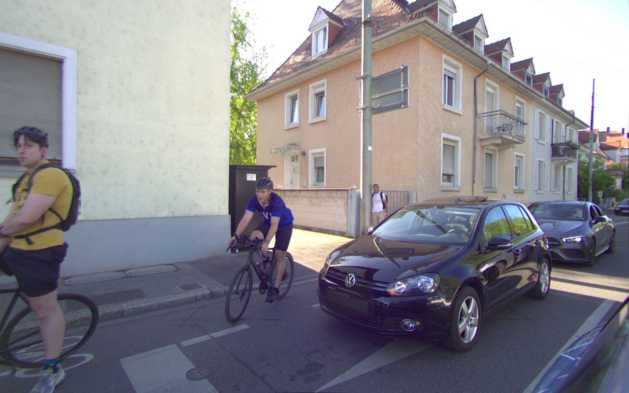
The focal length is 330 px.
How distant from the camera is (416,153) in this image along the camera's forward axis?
1217 centimetres

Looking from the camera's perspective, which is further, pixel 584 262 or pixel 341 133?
pixel 341 133

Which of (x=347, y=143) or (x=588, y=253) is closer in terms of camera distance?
(x=588, y=253)

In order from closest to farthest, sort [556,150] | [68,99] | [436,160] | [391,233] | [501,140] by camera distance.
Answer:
[391,233], [68,99], [436,160], [501,140], [556,150]

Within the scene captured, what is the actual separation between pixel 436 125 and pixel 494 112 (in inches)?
161

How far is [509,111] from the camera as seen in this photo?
17797 millimetres

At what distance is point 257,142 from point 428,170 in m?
11.8

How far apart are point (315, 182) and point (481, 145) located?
816cm

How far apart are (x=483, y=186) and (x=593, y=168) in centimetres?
2403

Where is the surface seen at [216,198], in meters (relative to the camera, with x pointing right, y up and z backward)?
(-2.03, -0.11, -7.04)

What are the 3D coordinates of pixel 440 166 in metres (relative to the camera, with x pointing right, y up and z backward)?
(5.26, 1.03, -13.10)

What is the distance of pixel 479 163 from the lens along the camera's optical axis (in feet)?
50.7

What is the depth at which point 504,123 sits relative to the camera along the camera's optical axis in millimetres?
15587

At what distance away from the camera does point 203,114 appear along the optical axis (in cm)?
683

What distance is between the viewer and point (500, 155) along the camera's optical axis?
17033 millimetres

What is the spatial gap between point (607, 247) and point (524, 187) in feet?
40.3

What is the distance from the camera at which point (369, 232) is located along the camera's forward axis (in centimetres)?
464

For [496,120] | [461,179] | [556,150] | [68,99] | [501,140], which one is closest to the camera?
[68,99]

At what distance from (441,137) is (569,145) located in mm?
16457

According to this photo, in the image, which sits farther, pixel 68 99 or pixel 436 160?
pixel 436 160

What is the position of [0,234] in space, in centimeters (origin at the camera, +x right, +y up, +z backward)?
(-231, -30, -243)

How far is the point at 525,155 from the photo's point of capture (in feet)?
64.4

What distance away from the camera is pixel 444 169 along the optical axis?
13669 mm
